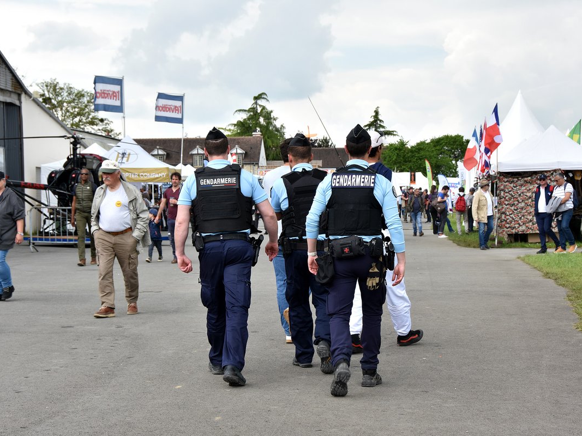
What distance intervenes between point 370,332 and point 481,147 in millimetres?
22232

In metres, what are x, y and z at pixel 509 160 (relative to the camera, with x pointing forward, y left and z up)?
(20.53, -5.94, 1.56)

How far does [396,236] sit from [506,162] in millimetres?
15729

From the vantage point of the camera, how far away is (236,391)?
564cm

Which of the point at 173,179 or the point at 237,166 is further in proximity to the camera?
the point at 173,179

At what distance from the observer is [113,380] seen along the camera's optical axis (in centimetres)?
602

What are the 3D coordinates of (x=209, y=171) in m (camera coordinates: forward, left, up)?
(6.04, 0.65, 0.37)

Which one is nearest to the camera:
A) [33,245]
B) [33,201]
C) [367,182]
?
[367,182]

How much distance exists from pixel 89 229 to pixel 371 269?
14348 millimetres

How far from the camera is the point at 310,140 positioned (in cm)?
757

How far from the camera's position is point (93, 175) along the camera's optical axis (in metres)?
23.4

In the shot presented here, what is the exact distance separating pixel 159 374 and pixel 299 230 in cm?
166

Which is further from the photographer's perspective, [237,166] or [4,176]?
[4,176]

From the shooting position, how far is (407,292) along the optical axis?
37.4 ft

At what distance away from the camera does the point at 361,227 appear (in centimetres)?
562

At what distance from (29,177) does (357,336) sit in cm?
2572

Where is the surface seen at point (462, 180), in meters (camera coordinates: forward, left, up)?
(42.73, -9.68, 2.11)

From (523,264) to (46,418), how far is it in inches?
484

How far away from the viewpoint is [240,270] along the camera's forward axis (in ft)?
19.5

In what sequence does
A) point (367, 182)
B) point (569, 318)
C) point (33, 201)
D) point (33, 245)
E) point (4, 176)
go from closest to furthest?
point (367, 182)
point (569, 318)
point (4, 176)
point (33, 245)
point (33, 201)

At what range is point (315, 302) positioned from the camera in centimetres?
661

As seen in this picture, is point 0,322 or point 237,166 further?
point 0,322

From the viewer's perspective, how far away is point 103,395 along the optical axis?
551 cm
